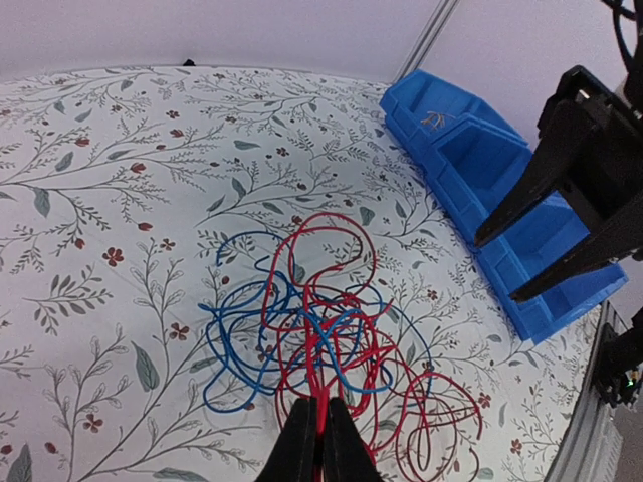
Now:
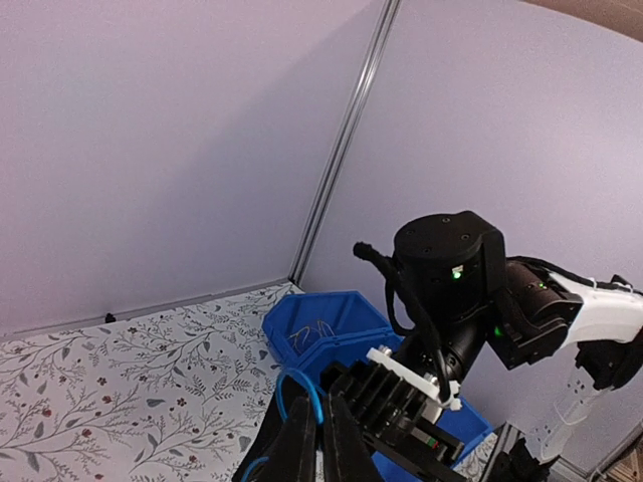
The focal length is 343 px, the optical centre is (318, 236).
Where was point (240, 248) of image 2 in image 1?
[357, 24]
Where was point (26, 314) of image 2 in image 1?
[81, 46]
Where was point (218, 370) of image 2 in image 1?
[328, 131]
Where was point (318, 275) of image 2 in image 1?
hidden
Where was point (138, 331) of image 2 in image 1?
[226, 78]
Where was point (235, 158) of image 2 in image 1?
out of view
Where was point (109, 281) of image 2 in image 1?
[199, 16]
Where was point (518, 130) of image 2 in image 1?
out of view
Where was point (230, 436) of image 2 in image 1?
[348, 203]
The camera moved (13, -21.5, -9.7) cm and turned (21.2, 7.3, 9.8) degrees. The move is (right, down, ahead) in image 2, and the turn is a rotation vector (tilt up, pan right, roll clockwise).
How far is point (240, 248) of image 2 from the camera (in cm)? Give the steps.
In image 1: (357, 24)
Lens distortion: too large to triangulate
Estimated depth ≈ 82.9 cm
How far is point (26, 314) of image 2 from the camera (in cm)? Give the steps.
In image 1: (81, 46)
Lens distortion: too large to triangulate
Estimated depth ≈ 46.7 cm
